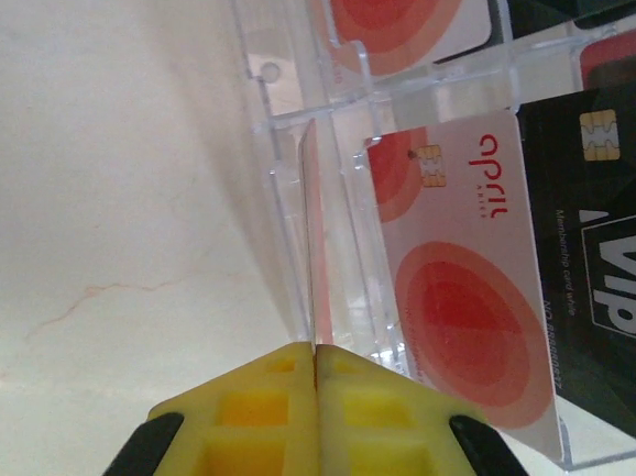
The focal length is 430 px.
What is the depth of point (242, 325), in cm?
16.4
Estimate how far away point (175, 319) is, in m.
0.160
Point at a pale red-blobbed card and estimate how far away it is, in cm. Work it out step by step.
Location: (450, 187)
Edge pixels: (440, 123), (481, 407)
Size in the image = sqrt((481 - 440)^2 + (407 - 123)^2) = 287 px
Physical size: about 7.9 cm
Distance = focal length * physical size / size in the image = 430 * 7.9 / 287 = 11.8 cm
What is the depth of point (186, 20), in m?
0.148
